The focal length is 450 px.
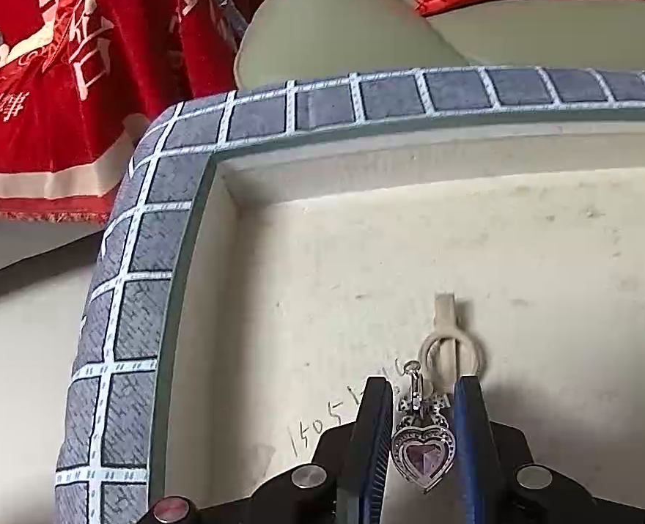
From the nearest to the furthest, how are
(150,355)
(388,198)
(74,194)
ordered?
(150,355)
(388,198)
(74,194)

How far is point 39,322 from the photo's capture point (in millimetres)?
955

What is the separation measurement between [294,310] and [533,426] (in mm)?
93

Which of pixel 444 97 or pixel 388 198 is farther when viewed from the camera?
pixel 444 97

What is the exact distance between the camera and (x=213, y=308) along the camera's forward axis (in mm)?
163

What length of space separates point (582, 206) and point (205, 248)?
0.157 m

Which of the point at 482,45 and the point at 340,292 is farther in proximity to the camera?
the point at 482,45

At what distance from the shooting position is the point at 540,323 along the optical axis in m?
0.143

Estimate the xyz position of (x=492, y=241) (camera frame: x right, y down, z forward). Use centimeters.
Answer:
(6.6, -0.8, 16.9)

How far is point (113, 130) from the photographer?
0.620 metres

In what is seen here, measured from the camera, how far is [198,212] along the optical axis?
0.169 meters

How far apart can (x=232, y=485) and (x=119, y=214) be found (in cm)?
15.7

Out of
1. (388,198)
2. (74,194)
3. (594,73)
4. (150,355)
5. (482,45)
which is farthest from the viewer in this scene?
(74,194)

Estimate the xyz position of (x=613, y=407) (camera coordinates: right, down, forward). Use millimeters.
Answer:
(91, 48, 118)

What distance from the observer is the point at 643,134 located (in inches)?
6.58

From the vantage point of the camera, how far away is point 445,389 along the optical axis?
13.2 centimetres

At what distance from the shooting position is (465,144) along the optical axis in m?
0.181

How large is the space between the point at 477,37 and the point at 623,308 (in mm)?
491

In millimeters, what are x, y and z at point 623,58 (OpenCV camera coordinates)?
(357, -262, 428)

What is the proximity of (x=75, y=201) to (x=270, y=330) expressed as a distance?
70.6 cm

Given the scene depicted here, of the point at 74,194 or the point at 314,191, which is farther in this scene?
the point at 74,194

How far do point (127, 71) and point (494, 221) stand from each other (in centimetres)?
61.8

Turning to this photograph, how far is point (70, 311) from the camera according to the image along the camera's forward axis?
3.130ft
